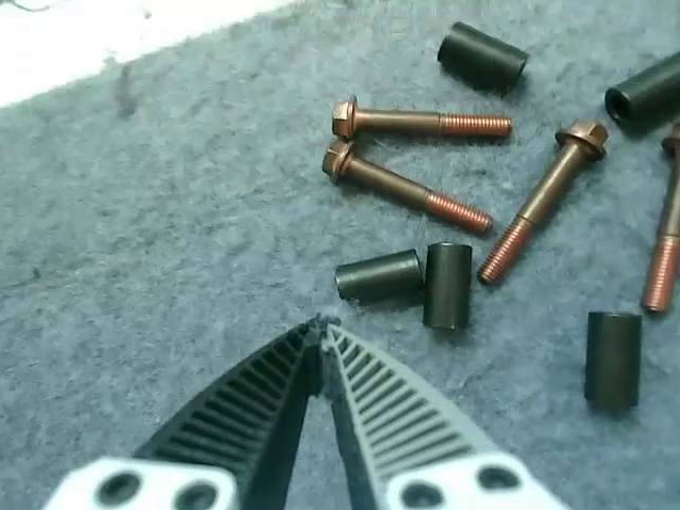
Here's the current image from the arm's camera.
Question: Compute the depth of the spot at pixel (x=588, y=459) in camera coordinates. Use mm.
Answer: It's 187 mm away.

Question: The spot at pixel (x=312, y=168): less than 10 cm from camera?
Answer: nope

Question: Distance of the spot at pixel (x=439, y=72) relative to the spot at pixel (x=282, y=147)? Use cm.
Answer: 7.8 cm

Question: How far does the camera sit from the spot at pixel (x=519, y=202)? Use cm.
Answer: The spot at pixel (x=519, y=202) sits about 20.3 cm away.

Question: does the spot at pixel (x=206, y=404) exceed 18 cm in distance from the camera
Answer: nope

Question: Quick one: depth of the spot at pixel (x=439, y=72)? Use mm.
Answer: The depth is 216 mm.

